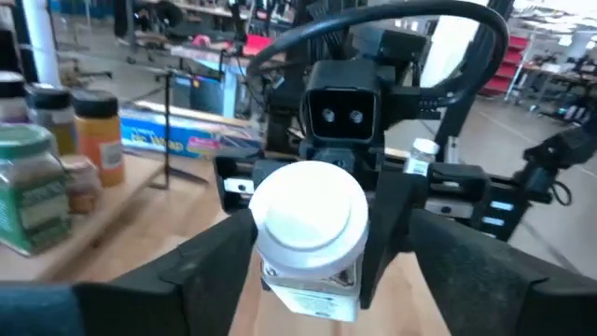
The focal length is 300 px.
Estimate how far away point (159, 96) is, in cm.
337.0
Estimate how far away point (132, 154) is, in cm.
55.1
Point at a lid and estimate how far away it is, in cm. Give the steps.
Position in the image: (308, 205)
Edges: (300, 163), (321, 277)
Apparent span = sqrt((321 - 300)^2 + (277 - 163)^2) = 116 px
True span: about 4.1 cm
Distance = focal length * true span / apparent span = 300 * 4.1 / 116 = 10.6 cm
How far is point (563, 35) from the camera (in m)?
4.148
